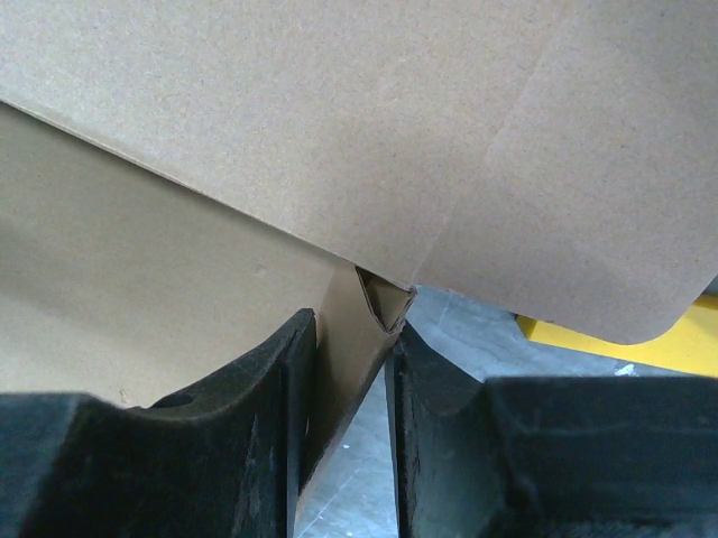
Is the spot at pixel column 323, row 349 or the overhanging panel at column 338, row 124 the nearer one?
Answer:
The nearer one is the overhanging panel at column 338, row 124.
